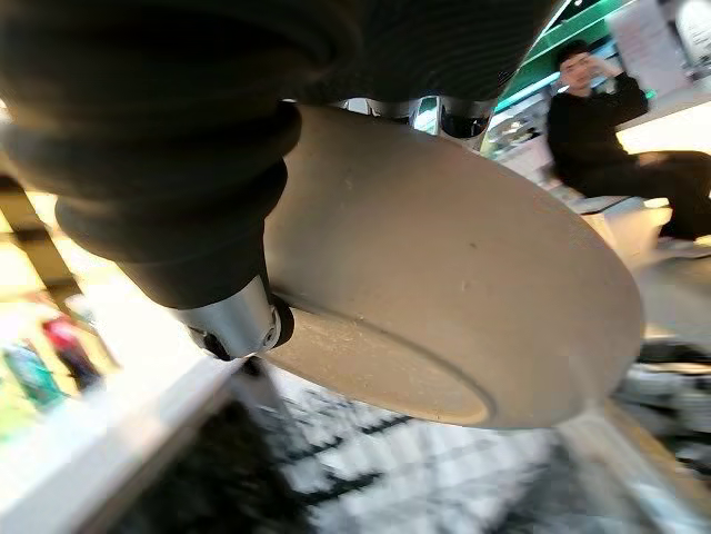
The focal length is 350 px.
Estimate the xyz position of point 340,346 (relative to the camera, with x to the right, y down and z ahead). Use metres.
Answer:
(0.001, 0.026, 0.149)

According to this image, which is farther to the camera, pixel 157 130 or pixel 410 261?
pixel 410 261

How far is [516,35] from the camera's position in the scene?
0.239 ft

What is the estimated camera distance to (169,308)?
7.9 cm

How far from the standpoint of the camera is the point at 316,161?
8.9 centimetres

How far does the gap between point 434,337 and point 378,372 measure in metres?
0.081

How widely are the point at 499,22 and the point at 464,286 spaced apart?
0.056m

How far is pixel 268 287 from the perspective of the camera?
0.091 metres

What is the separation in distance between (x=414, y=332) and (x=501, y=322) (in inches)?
0.91

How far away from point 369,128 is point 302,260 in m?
0.037

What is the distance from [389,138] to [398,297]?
40 millimetres

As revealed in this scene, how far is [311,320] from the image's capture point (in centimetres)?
12.2

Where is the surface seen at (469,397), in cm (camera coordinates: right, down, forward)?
(4.9, 4.1, 12.9)

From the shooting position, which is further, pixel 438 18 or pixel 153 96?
pixel 438 18

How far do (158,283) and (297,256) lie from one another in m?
0.034

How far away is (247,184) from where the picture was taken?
0.200 ft

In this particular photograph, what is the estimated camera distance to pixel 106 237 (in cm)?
5.9

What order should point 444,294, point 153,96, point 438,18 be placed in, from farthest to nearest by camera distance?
1. point 444,294
2. point 438,18
3. point 153,96

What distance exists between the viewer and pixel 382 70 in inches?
3.20

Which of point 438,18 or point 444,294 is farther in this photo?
point 444,294

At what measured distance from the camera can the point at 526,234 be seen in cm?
8.7

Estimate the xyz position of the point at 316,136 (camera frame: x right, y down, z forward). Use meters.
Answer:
(-0.005, -0.038, 0.088)

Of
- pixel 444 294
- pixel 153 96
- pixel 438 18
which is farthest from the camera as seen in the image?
pixel 444 294
